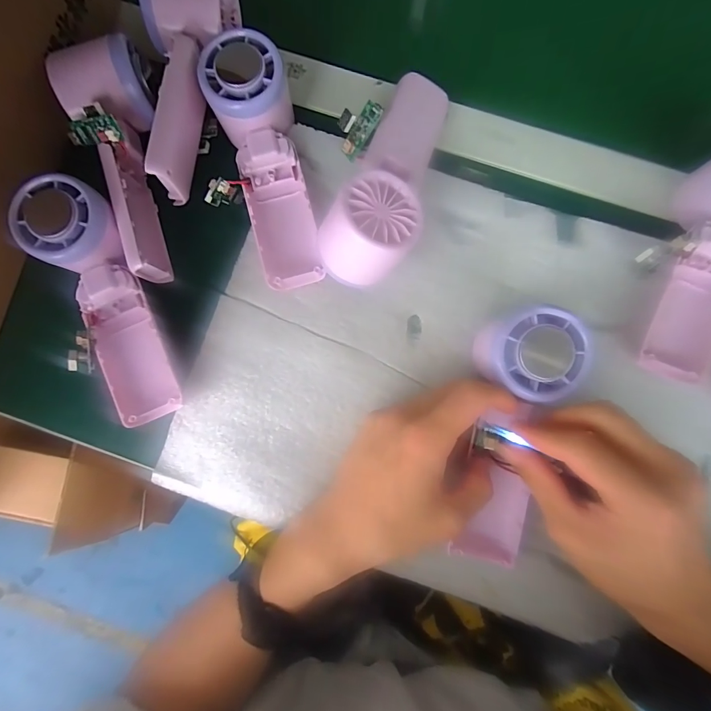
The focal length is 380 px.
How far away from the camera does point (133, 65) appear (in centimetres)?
25.3

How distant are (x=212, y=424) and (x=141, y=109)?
226mm

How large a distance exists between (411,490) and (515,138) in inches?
10.62

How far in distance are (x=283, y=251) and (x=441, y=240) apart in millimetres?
116

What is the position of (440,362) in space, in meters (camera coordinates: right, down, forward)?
(0.060, 0.005, 0.269)

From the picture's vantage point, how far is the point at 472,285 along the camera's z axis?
27.6 centimetres

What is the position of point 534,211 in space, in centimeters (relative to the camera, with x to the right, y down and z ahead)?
(13.1, -10.6, 27.8)

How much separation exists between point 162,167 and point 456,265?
20.8 cm

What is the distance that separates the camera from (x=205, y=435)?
26.9 centimetres

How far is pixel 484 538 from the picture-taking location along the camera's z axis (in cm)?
25.0

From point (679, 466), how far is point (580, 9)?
2.566 feet

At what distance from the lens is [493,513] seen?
0.25 m

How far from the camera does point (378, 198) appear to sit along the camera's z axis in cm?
22.2

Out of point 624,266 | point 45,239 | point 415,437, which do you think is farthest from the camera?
point 624,266

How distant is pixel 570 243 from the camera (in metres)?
0.27

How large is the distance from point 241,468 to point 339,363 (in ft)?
0.33

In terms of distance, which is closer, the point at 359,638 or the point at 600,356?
the point at 600,356

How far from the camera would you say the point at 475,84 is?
737 millimetres

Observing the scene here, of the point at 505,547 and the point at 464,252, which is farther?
the point at 464,252

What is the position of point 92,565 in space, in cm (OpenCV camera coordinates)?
(-67.1, 53.6, 96.4)

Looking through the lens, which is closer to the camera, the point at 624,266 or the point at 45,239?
the point at 45,239

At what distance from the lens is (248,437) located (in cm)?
26.8

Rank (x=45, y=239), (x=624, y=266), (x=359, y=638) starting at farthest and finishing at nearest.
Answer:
(x=359, y=638)
(x=624, y=266)
(x=45, y=239)
